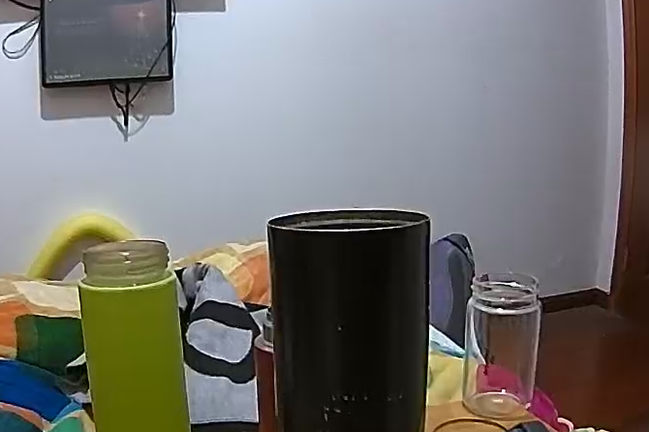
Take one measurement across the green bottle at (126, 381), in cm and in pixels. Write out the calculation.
Physical span ~ 6.0 cm
Opposite edges: (89, 385), (184, 376)
Span in the image = sqrt((184 - 89)**2 + (385 - 376)**2) = 95 px
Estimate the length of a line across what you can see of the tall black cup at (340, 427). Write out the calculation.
Physical span ~ 5.8 cm
Opposite edges: (278, 427), (422, 427)
Span in the image = 422 - 278 = 144 px
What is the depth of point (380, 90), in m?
1.961
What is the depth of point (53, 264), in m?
1.835
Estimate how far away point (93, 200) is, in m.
1.834
